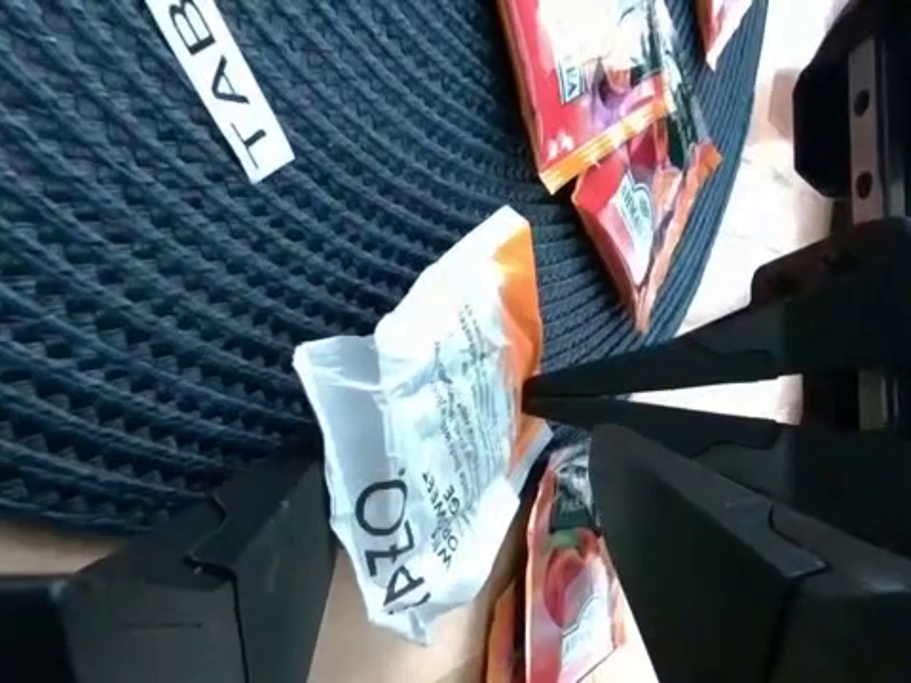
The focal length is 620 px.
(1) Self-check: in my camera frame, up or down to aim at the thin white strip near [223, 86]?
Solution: Up
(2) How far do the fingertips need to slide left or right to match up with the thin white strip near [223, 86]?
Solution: Left by 38 millimeters
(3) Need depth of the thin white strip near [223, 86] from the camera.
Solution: 85 millimeters
